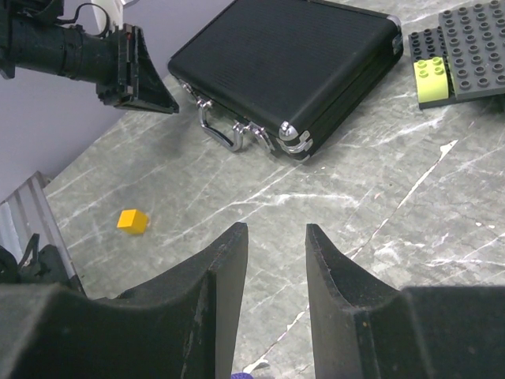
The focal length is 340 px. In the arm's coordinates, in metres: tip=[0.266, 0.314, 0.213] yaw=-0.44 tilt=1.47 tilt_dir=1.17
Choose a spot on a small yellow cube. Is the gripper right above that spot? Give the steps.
Small yellow cube: pixel (134, 219)
Where the gripper would land: (362, 326)
Gap right in the image ~ -0.276 m
Gap up in the image ~ 0.147 m
Image right, in the arm's axes = (cos(yaw), sin(yaw)) = (cos(-0.44), sin(-0.44)) = (0.905, -0.426)
Image up, in the arm's axes = (-sin(yaw), cos(yaw)) = (0.426, 0.905)
Move = gap right * image right + gap up * image up = -0.276 * (0.905, -0.426) + 0.147 * (0.426, 0.905) = (-0.187, 0.251) m
Goal = tip + move = (0.266, 0.314) + (-0.187, 0.251) = (0.079, 0.565) m
Length of the move = sqrt((-0.187)**2 + 0.251**2) = 0.313 m
Lined up (within 0.02 m)? 0.313 >= 0.02, so no
